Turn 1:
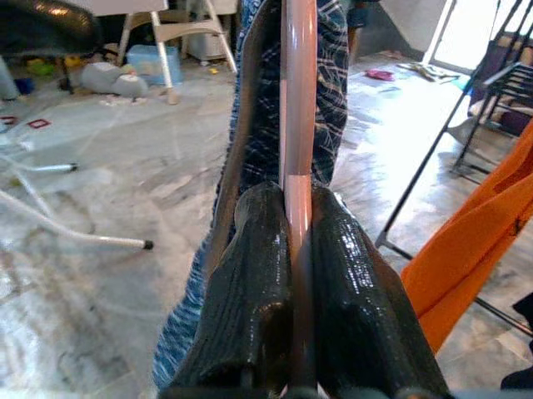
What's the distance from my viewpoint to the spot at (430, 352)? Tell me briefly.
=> The camera is 5.8 cm from the spot at (430, 352).
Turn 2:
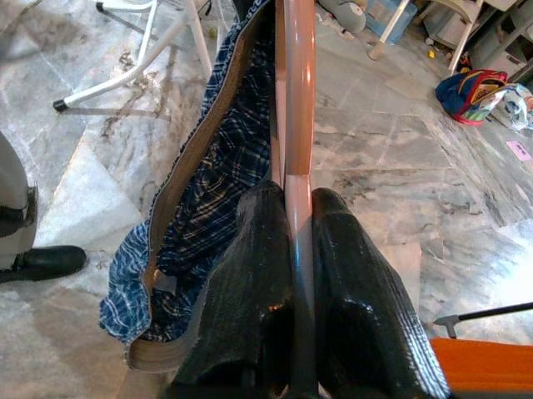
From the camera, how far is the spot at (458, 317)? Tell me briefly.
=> Looks like 98.3 cm.
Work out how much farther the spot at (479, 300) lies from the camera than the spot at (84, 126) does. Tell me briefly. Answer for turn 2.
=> Close to 20.8 cm.
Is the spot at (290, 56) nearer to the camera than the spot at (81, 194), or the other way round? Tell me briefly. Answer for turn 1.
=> I'd say the spot at (290, 56).
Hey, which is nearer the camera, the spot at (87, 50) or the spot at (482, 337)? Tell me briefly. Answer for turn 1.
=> Should be the spot at (87, 50).
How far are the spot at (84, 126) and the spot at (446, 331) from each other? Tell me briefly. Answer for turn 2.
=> Approximately 119.7 cm.
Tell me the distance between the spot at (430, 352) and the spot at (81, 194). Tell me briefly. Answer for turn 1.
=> It comes to 134.4 cm.
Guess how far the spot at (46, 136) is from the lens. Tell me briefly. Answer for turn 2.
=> That's 87.2 cm.
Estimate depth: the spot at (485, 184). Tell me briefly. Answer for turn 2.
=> Approximately 151.5 cm.
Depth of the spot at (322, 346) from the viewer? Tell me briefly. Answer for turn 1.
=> The camera is 6.2 cm from the spot at (322, 346).
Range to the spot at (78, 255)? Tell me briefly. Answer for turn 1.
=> It's roughly 101.0 cm from the lens.
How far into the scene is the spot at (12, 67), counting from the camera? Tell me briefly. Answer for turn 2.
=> Close to 94.1 cm.
